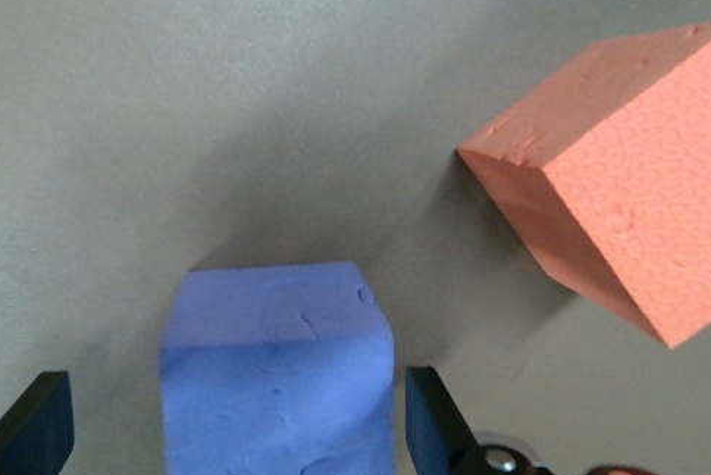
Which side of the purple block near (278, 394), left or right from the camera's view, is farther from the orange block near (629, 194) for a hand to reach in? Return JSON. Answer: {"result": "left"}
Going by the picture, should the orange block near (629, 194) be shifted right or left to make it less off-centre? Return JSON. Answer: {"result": "left"}
